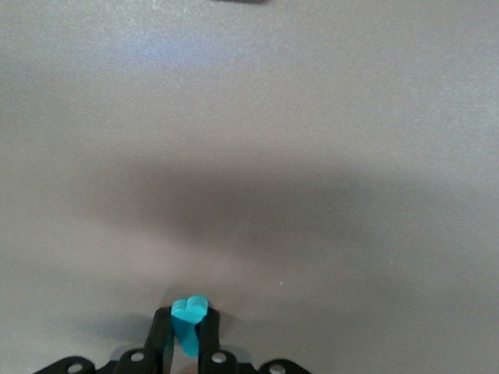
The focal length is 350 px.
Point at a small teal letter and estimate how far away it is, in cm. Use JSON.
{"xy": [189, 317], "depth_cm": 14.8}
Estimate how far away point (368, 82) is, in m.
0.130
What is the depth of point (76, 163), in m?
0.140
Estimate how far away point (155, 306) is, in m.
0.158
